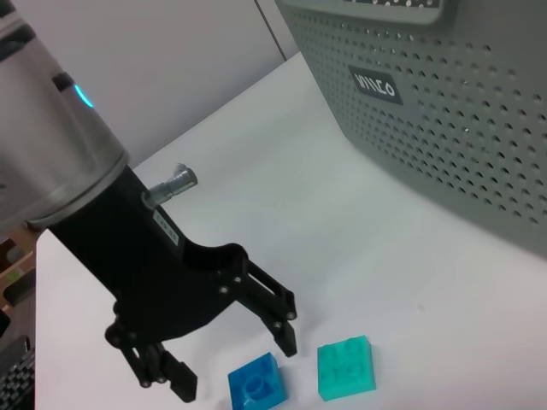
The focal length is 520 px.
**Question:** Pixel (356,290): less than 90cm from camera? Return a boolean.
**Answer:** true

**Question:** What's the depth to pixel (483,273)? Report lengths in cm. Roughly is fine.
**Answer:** 31cm

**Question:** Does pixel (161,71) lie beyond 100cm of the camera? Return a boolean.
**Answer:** false

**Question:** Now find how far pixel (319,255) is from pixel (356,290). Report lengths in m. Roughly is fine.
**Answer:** 0.05m

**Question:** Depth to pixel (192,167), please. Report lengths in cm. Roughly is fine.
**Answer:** 63cm

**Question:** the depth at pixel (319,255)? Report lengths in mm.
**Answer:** 397mm

